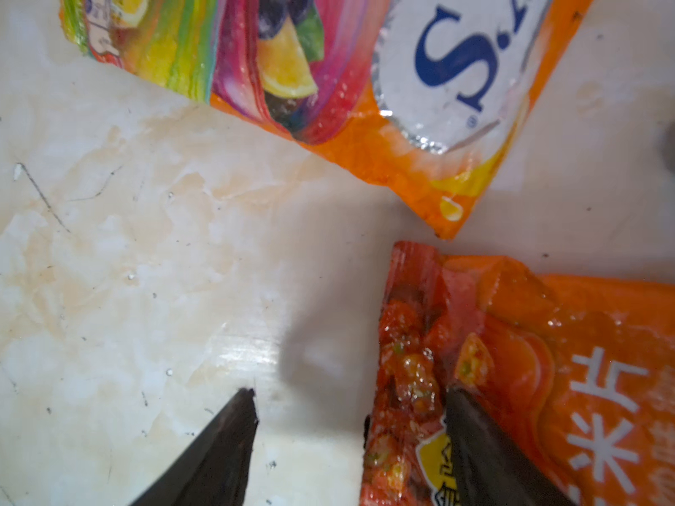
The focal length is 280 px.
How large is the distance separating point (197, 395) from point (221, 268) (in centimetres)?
5.1

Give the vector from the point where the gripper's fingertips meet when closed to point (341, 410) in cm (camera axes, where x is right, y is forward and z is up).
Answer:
(-0.1, 1.2, -0.9)

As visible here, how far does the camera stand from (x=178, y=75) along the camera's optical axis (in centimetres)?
8.5

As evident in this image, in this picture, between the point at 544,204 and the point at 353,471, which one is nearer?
the point at 544,204

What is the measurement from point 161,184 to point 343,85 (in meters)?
0.082

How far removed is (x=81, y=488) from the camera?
137mm

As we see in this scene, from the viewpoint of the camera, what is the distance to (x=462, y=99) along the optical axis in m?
0.063

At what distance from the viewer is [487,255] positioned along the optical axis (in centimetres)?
9.2

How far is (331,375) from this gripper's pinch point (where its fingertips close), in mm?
12

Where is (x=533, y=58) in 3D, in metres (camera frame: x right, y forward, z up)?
(0.047, 0.064, 0.043)

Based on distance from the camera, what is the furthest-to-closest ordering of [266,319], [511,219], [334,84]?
[266,319] → [511,219] → [334,84]

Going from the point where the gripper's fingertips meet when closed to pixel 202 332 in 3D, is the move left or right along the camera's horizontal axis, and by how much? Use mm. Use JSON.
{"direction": "left", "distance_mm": 56}

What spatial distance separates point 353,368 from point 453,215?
0.063 meters

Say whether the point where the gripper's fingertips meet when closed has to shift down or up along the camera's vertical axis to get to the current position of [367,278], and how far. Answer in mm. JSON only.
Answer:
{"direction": "up", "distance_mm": 38}

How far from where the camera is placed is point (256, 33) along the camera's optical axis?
71mm

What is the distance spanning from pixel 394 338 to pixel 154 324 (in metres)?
0.096

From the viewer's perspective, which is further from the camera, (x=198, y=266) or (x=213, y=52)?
(x=198, y=266)

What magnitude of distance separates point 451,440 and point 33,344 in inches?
6.89

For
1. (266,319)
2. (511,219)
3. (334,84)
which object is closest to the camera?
(334,84)

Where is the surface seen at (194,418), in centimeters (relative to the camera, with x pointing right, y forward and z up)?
(-5.8, 12.1, -6.3)

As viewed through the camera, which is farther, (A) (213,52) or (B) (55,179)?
(B) (55,179)

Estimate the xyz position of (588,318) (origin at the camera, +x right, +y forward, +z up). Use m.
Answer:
(0.072, 0.079, -0.018)

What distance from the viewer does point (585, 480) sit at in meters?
0.081

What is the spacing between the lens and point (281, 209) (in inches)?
4.05

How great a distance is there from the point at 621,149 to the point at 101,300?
19.4 cm

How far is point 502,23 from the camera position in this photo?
0.193 ft

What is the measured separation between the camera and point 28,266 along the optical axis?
0.418ft
